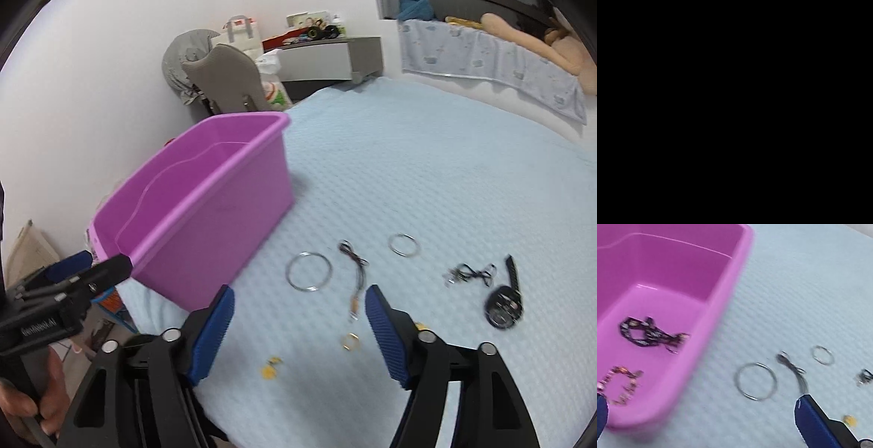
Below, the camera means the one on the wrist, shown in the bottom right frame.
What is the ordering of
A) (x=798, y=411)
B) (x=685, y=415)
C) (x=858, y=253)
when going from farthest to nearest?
(x=858, y=253) → (x=685, y=415) → (x=798, y=411)

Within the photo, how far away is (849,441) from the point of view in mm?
76

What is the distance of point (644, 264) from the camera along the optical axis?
44.4 centimetres

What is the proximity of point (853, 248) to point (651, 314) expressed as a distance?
90.4 centimetres

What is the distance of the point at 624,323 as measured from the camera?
1.261 ft

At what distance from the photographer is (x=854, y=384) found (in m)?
0.43

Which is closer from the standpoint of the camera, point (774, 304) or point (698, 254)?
point (698, 254)

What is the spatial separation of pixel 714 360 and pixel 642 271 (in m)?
0.25

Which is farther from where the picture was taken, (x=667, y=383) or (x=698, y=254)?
(x=698, y=254)

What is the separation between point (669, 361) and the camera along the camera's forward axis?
0.37 meters

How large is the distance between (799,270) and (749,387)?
41.7cm

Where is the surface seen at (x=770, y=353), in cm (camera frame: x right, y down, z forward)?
(6.6, 3.3, 43.3)

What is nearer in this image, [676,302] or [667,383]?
[667,383]

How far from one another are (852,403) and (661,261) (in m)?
0.47

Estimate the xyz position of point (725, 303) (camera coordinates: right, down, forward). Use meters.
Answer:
(-0.009, -0.031, 0.223)

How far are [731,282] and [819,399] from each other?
0.27 metres

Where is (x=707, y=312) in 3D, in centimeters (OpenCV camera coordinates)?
(-2.5, -2.1, 20.6)

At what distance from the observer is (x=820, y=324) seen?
519mm

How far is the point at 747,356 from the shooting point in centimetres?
41.7

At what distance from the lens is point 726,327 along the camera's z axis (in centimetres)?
45.1

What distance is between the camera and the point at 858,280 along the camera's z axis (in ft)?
2.34

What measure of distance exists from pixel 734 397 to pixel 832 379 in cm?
20.4

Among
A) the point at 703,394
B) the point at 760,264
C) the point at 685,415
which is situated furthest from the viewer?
the point at 760,264
